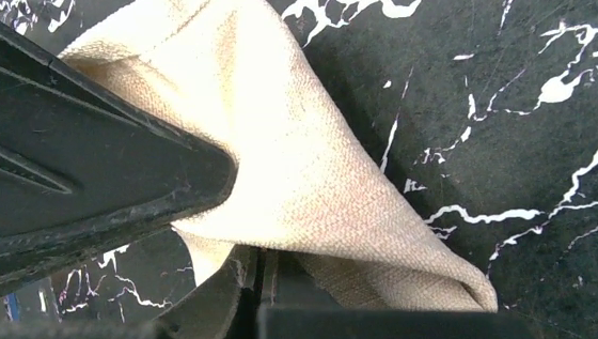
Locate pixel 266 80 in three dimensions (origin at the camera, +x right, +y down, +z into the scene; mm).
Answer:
(-8, -22, 118)

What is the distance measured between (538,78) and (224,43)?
76 mm

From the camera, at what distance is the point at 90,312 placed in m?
0.245

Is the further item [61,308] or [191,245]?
[61,308]

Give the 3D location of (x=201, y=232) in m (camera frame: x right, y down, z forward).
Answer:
(-0.024, 0.016, 0.114)

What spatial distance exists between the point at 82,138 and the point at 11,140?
0.014m

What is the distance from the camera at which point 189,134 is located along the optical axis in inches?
4.30

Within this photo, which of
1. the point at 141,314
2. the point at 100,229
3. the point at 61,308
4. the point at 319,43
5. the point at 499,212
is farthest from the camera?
the point at 61,308

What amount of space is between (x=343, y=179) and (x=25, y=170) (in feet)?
0.227

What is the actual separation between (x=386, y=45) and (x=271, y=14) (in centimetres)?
3.4

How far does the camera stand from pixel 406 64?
129mm

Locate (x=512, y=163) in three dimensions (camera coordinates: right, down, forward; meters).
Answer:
(0.051, -0.001, 0.112)

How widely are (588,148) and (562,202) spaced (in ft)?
0.043

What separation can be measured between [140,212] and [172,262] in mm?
109

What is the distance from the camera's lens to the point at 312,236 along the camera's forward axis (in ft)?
0.358

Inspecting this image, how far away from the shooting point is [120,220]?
0.094 meters

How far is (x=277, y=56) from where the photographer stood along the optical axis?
120mm

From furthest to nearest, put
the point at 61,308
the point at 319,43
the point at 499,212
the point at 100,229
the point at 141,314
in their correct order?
the point at 61,308 → the point at 141,314 → the point at 319,43 → the point at 499,212 → the point at 100,229

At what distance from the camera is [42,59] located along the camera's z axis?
0.097m

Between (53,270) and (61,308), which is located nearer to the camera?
(53,270)

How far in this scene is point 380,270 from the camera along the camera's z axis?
0.126 m

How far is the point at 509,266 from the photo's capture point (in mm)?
113

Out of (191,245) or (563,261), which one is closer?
(563,261)
